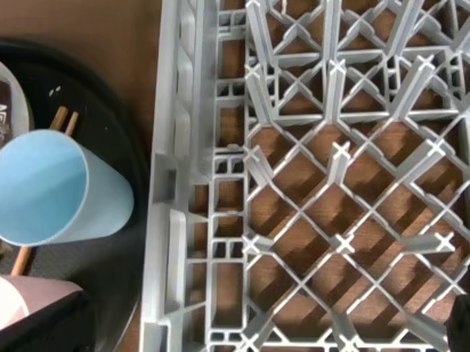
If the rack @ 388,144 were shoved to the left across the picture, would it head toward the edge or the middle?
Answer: The middle.
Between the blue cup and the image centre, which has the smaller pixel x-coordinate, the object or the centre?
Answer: The object.
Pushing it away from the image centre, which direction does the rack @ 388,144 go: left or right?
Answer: Right.
